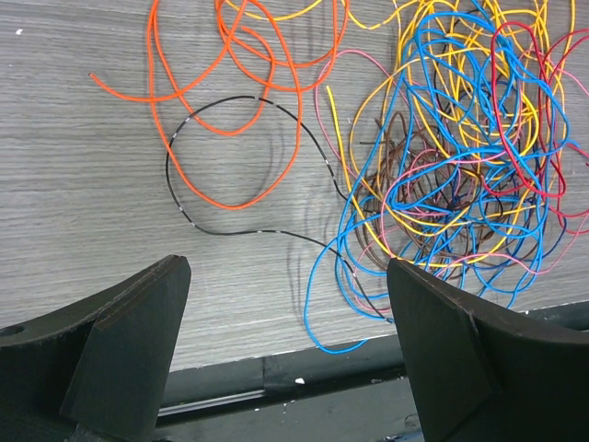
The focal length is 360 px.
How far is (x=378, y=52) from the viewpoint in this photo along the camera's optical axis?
259 mm

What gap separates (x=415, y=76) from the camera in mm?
270

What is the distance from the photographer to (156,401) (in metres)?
0.115

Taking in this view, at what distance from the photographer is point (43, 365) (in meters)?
0.063

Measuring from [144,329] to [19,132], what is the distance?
6.66 inches

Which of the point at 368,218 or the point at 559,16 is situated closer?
the point at 368,218

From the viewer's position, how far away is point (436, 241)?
26.8 cm

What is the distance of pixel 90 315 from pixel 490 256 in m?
0.327

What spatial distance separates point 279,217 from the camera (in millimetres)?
257

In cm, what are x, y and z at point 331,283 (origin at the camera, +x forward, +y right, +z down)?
(27.9, 2.8, 4.6)

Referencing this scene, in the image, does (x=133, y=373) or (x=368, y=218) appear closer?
(x=133, y=373)

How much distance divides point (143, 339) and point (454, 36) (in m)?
0.297

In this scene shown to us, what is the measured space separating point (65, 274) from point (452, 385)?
0.224 m

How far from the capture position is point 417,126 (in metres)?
0.278

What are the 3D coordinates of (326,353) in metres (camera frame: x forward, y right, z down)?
(0.305, 0.026, 0.110)

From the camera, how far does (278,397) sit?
28.9cm

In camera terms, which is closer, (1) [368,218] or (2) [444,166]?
(1) [368,218]

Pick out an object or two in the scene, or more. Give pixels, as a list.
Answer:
- black cable [185, 214]
